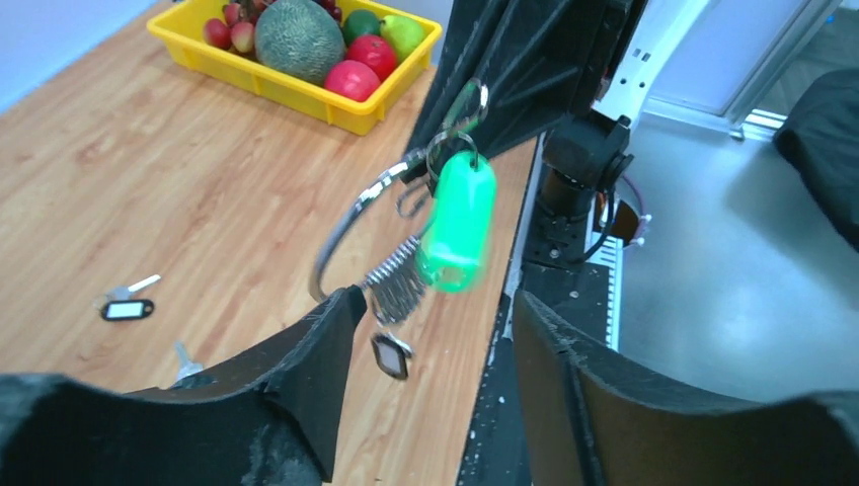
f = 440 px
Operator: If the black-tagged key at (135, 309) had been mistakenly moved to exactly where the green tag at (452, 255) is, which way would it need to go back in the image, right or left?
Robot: left
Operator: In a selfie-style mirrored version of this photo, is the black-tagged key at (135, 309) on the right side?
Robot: yes
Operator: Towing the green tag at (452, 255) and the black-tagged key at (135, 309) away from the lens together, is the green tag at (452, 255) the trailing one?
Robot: yes
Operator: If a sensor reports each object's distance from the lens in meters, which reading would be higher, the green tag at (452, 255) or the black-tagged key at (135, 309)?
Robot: the black-tagged key
